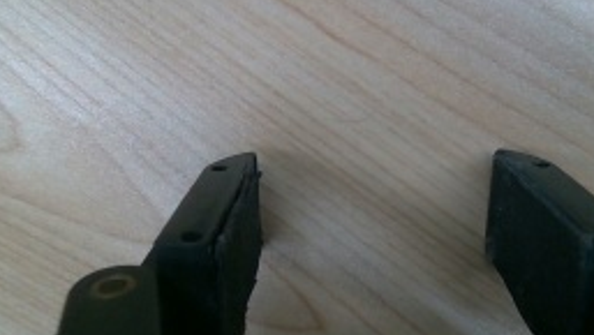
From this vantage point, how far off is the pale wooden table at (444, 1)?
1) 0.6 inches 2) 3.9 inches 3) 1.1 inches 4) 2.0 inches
2
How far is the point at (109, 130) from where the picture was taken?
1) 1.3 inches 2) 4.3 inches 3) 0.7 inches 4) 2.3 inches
2
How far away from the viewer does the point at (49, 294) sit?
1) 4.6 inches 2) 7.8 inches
1
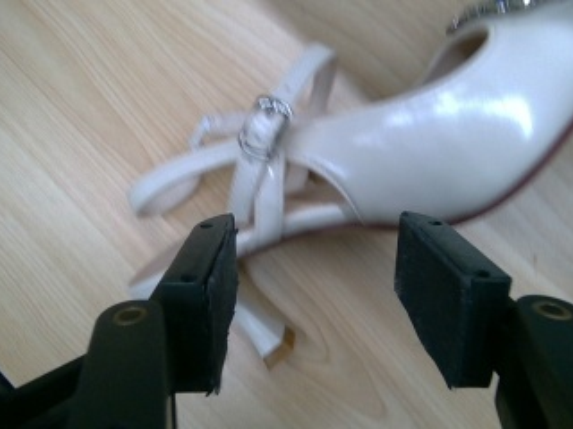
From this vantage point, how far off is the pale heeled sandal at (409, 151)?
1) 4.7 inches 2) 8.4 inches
1
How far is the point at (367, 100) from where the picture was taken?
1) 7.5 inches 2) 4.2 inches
1
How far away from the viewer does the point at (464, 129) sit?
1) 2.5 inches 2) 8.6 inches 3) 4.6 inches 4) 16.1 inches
3
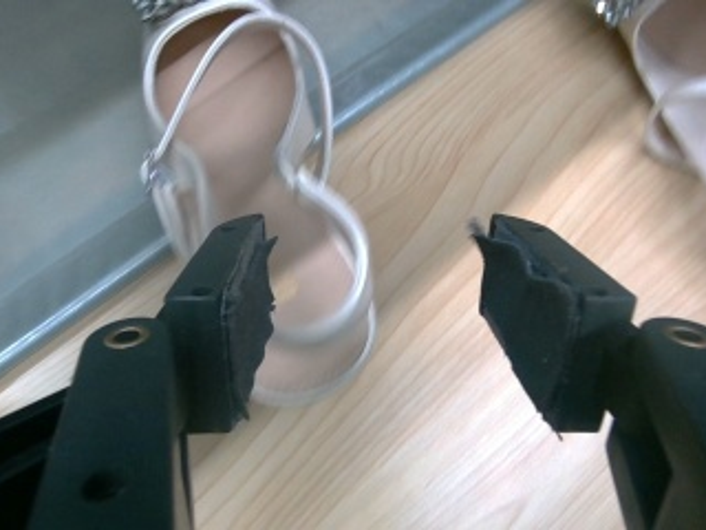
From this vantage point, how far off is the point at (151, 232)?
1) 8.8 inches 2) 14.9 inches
1
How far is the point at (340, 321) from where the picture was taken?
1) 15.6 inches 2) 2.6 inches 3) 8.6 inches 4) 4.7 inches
3
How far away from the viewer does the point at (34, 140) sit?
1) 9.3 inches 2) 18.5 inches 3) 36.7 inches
1
